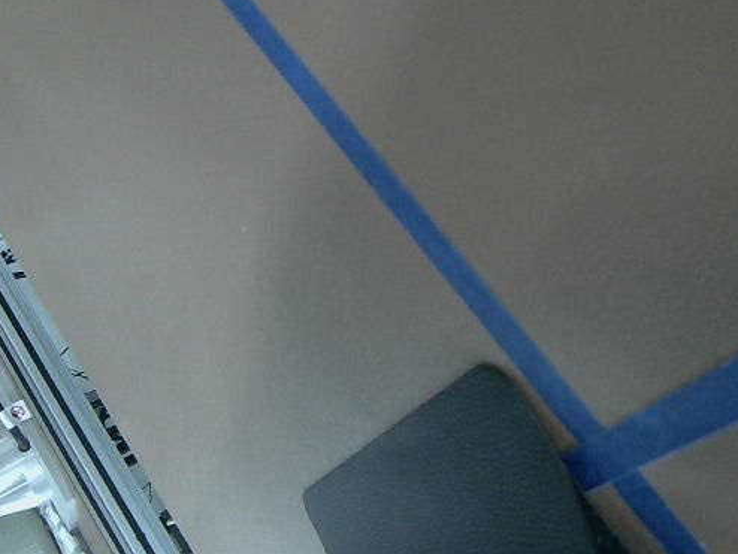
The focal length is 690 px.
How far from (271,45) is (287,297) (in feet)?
0.290

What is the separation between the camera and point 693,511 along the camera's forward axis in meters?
0.143

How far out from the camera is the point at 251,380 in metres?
0.295

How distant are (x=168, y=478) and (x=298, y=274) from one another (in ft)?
0.956

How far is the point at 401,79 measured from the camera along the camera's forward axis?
0.514 feet

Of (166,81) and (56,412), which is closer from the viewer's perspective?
(166,81)

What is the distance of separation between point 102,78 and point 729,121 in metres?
0.254

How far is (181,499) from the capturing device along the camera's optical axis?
45.8 cm

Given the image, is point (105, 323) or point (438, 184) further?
point (105, 323)

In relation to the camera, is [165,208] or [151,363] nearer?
[165,208]

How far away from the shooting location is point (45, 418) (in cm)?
106.5

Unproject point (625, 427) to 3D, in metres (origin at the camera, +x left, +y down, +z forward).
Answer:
(-0.055, 0.032, 0.148)

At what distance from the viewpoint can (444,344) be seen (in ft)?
0.606

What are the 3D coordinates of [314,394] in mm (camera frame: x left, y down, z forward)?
(20, 43, 256)

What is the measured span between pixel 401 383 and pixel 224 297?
0.103m

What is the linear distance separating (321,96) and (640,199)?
92 mm

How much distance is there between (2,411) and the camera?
3.554 feet

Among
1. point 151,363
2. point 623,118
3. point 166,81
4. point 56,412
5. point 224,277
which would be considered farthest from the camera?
point 56,412

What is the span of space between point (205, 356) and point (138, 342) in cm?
8.9

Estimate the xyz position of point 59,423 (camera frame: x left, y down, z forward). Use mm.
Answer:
(467, 220, 1069)

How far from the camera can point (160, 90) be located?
251 millimetres

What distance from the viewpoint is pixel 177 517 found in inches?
19.12

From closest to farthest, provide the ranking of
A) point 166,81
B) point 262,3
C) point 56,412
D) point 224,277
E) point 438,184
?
point 438,184, point 262,3, point 166,81, point 224,277, point 56,412
